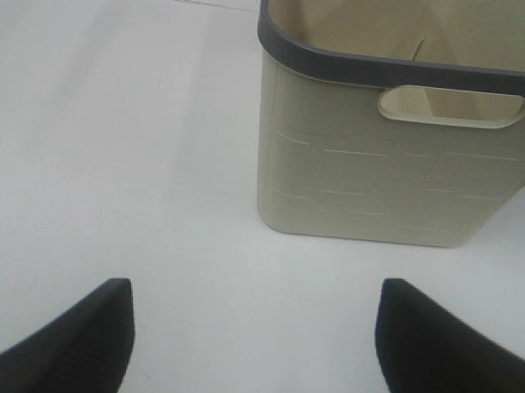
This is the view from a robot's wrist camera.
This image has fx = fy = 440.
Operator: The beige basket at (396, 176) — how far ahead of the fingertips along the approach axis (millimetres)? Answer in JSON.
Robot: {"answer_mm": 213}
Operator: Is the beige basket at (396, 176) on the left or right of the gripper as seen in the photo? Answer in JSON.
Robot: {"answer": "right"}
